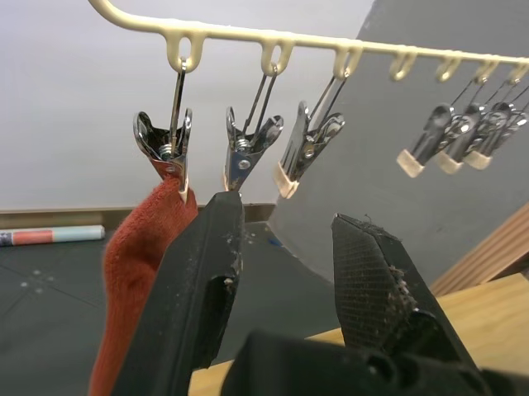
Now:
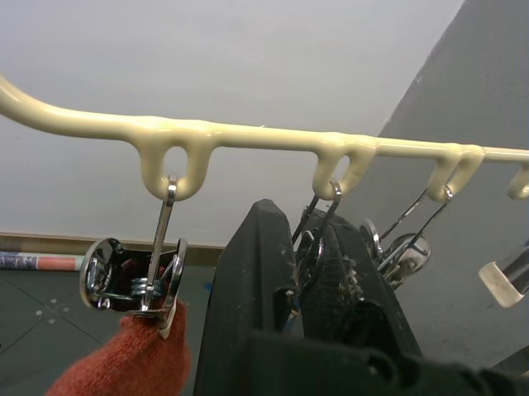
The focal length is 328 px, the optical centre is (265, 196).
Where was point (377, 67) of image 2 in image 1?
[325, 16]
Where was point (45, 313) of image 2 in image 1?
[31, 284]
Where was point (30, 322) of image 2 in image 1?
[17, 293]
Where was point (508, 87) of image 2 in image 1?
[442, 29]
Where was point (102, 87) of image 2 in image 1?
[55, 52]
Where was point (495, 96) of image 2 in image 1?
[432, 38]
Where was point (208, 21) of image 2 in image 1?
out of view
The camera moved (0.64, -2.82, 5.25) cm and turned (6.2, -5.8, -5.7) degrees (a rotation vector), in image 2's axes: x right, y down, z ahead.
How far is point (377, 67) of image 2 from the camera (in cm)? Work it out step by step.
In image 1: (325, 16)
Lens distortion: small
Without the rotation = (325, 16) rotated by (-6.2, 5.8, 5.7) degrees = (372, 64)
Disparity in x = 372 - 377 = -5 px, too small to triangulate
Depth by eye ~ 75.3 cm
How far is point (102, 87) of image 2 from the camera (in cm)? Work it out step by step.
In image 1: (55, 52)
Lens distortion: small
Without the rotation = (55, 52) rotated by (-6.2, 5.8, 5.7) degrees = (118, 82)
Disparity in x = 118 - 102 = 16 px
Pixels from centre = 118 - 265 = -147 px
Depth = (focal length * move right - pixels from centre * move ahead) / disparity = (328 * 0.64 - (-147) * 5.25) / 16 = (209.92 - (-771.75)) / 16 = 981.67 / 16 = 61.4 cm
